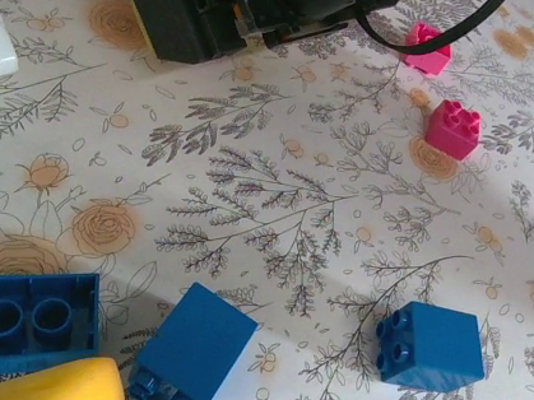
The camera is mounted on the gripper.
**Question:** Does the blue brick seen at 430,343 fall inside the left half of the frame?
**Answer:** no

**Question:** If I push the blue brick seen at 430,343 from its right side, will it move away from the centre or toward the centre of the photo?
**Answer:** toward the centre

